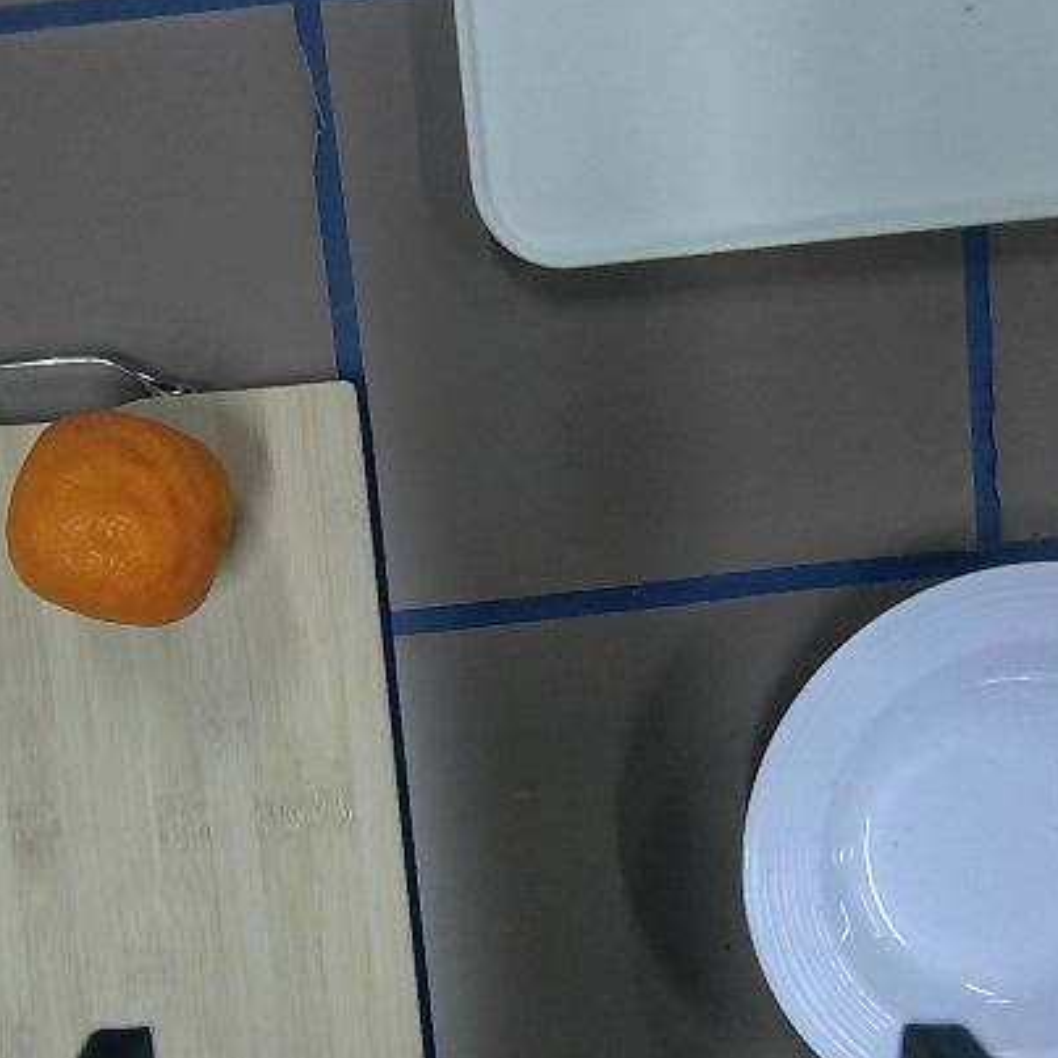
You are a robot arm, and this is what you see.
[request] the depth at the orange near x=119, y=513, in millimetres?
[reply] 391
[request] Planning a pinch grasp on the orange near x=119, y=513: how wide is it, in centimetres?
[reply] 6.9
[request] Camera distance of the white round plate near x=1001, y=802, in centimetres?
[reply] 48.0
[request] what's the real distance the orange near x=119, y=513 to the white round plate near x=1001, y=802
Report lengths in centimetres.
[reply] 35.4
